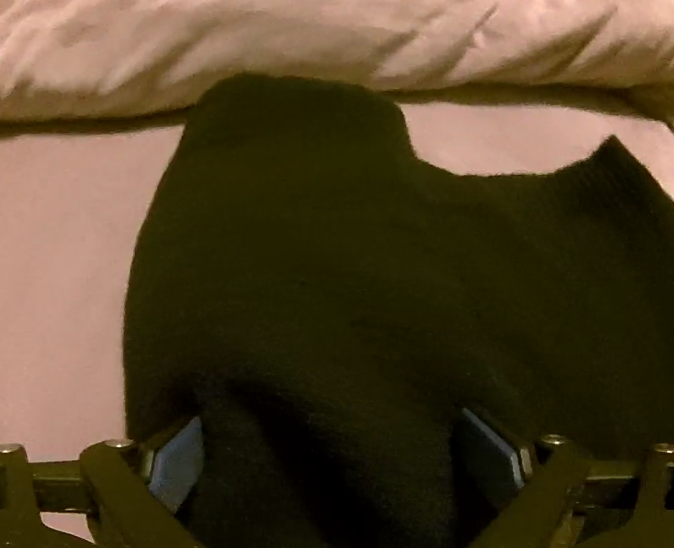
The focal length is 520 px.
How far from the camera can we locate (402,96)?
0.51 m

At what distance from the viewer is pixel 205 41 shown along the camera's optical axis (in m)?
0.42

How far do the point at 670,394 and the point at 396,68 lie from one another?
38.7 centimetres

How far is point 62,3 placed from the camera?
1.360ft

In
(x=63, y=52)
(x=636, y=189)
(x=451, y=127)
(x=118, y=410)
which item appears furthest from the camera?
(x=451, y=127)

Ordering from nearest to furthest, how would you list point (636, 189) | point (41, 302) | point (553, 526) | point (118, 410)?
point (553, 526) < point (118, 410) < point (41, 302) < point (636, 189)

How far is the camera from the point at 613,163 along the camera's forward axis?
325mm

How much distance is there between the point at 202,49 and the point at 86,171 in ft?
0.49

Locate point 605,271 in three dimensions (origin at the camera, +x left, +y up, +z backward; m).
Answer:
(-0.160, 0.002, -0.278)

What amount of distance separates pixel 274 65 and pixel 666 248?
0.35 m

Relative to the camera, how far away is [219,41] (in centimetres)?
41.9

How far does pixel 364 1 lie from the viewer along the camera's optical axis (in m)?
0.45

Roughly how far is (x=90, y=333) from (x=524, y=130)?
441 mm

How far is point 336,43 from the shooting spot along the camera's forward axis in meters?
0.45

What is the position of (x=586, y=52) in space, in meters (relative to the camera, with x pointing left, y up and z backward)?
(-0.295, 0.265, -0.520)

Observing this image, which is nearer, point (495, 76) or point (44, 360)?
point (44, 360)

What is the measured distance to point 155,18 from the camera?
1.332 ft

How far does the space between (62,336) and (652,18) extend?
70.3 cm

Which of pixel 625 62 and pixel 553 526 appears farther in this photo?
pixel 625 62

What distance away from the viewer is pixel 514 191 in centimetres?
32.5

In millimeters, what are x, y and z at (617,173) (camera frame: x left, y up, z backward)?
(-198, 72, -322)

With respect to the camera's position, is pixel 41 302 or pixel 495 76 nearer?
pixel 41 302

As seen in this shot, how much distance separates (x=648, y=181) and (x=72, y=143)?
1.529 feet
